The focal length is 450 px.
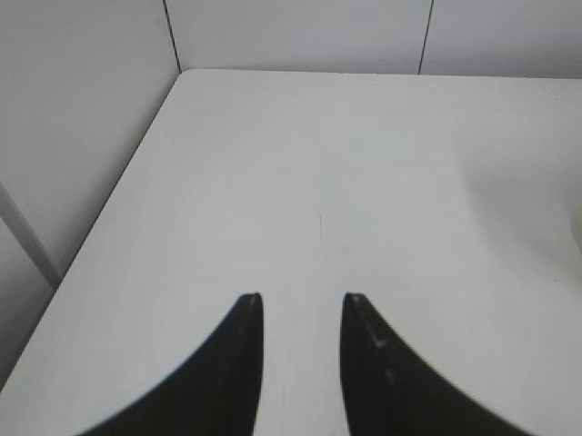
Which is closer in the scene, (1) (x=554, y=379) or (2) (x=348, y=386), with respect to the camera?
(2) (x=348, y=386)

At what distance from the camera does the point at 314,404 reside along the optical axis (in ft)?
1.13

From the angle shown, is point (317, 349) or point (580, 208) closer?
point (317, 349)

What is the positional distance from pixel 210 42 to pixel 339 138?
1.044 feet

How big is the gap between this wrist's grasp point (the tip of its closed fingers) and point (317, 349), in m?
0.27

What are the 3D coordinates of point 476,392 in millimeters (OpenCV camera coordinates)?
(143, 147, 348)

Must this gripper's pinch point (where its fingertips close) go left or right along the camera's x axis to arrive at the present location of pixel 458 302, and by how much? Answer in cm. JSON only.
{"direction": "right", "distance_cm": 14.8}

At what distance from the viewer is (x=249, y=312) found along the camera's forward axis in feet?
0.34

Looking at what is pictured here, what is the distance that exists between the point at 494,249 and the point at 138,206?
1.242 feet

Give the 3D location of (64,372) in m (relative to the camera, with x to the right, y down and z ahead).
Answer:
(-0.185, 0.139, 0.368)

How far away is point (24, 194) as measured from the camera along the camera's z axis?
42.7 centimetres

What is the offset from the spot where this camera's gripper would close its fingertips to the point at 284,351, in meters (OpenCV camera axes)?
(-0.008, 0.089, 0.256)

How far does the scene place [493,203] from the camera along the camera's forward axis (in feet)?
1.61

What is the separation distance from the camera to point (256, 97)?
2.150ft

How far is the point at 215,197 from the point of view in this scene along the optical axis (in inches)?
20.05

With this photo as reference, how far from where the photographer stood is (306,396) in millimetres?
349

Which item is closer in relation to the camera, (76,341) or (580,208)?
(76,341)

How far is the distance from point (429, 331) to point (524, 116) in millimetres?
367

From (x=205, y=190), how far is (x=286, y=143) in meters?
0.13

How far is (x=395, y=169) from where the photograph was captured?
0.53 metres

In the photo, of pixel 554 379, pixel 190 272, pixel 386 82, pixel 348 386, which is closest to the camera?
pixel 348 386

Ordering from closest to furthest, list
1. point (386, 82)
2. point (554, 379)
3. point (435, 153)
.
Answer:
point (554, 379)
point (435, 153)
point (386, 82)

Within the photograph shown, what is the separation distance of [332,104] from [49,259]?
40.5cm

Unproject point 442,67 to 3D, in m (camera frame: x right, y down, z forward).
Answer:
(0.256, -0.230, 0.763)

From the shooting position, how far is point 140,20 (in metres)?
0.64

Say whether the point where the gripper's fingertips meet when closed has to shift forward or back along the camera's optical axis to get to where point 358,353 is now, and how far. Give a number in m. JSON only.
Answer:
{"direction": "back", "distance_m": 0.027}

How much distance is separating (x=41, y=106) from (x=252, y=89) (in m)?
0.30
